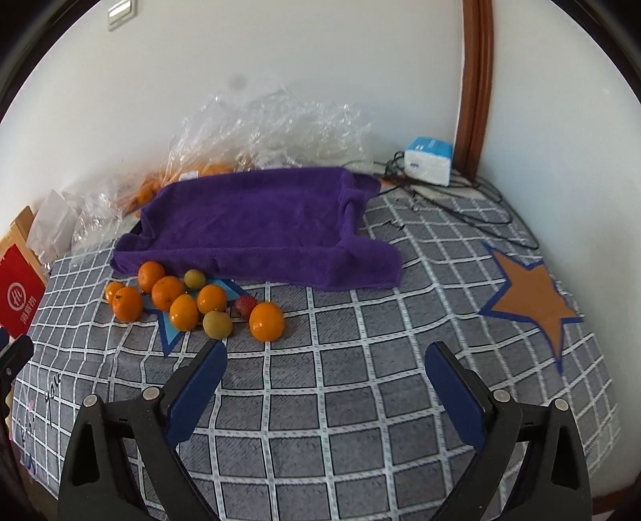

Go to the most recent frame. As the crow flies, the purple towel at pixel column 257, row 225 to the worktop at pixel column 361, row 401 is 25 cm.
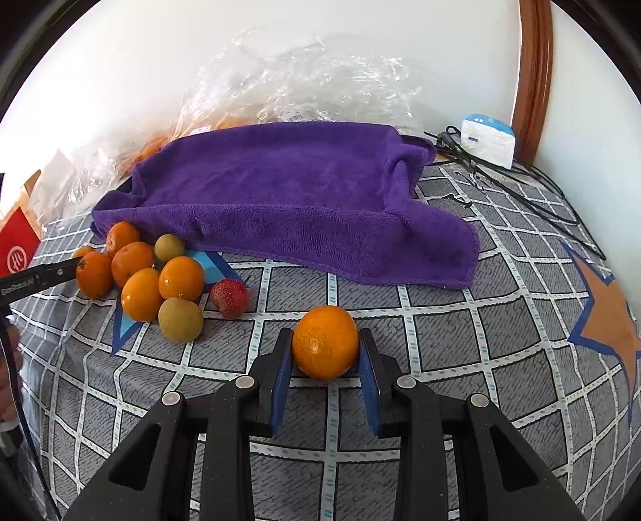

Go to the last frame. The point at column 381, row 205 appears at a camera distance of 19 cm.
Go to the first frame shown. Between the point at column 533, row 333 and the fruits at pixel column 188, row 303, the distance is 35 cm.
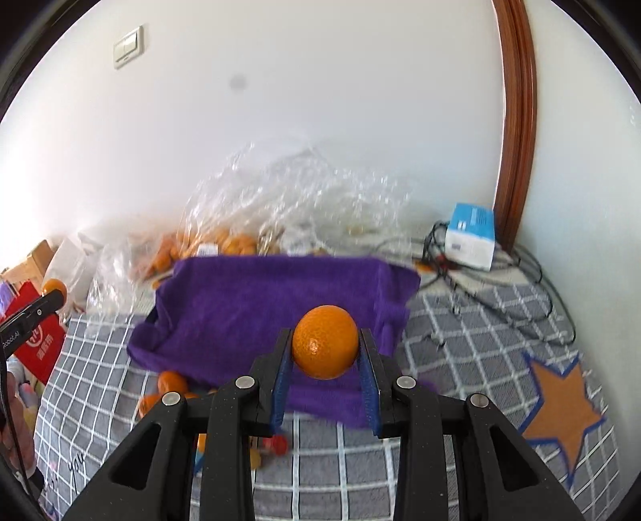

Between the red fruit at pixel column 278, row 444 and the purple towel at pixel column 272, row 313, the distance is 18 cm.
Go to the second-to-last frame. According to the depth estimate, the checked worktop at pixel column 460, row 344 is 12 cm from the camera.
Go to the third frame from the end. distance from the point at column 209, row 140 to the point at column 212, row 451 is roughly 52 cm
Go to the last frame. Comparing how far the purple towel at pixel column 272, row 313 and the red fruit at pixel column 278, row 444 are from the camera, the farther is the purple towel.
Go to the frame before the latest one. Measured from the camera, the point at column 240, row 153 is 29 cm away.
